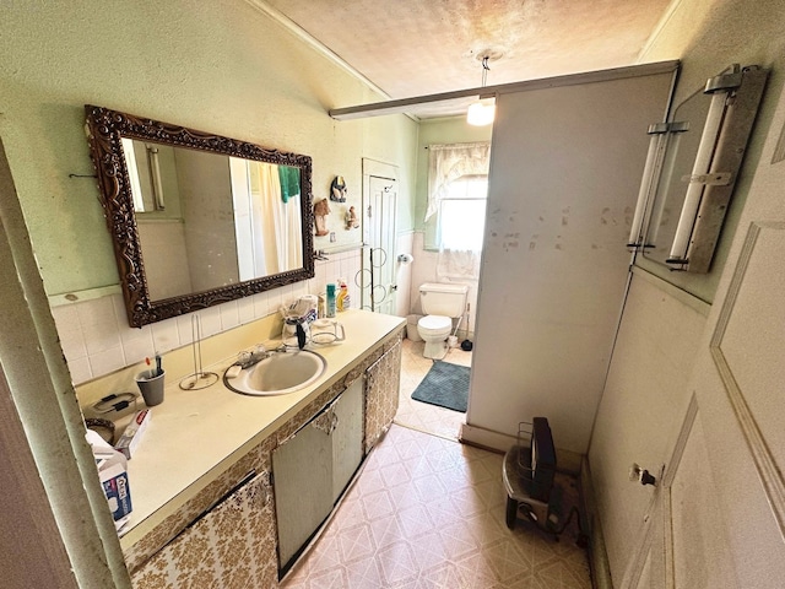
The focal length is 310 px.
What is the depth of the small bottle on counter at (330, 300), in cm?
199.4
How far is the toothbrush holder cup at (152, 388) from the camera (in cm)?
108.9
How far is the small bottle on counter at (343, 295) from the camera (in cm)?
212.1
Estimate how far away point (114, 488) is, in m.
0.696
